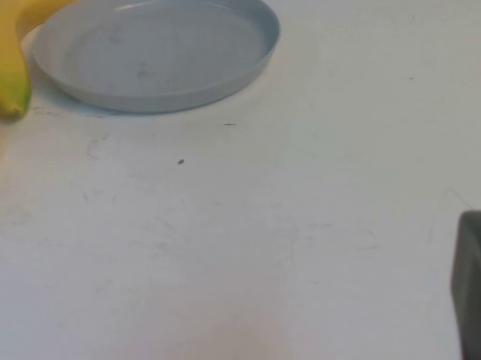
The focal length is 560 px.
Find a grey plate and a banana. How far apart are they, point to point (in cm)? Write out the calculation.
Grey plate: at (170, 45), depth ≈ 45.0 cm
Banana: at (23, 4), depth ≈ 43.9 cm
Gap across the image ≈ 11.4 cm
Depth gap = 45.0 - 43.9 = 1.1 cm
Total distance = sqrt(gap across the image^2 + depth gap^2) = sqrt(11.4^2 + 1.1^2) = 11.5 cm
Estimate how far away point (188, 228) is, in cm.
30.4
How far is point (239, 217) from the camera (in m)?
0.311
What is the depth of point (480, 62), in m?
0.452
